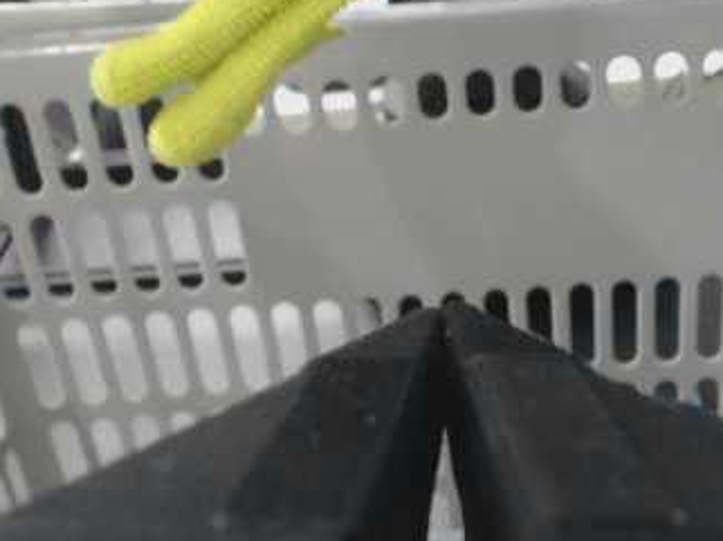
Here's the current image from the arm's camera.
> i need the depth for the surface at (61, 140)
17.2 inches or so.
> Please give distance of the surface at (214, 384) from the surface at (205, 30).
They're about 6.7 inches apart.
> How far back from the lens is the surface at (214, 384)?
The surface at (214, 384) sits about 18.4 inches away.
> For this image, determine the depth of the surface at (205, 30).
It's roughly 12.8 inches from the lens.
> Checking: how far is the surface at (95, 169) from my camera right now?
18.1 inches.
> Report the depth value at the surface at (81, 274).
Looks like 18.6 inches.
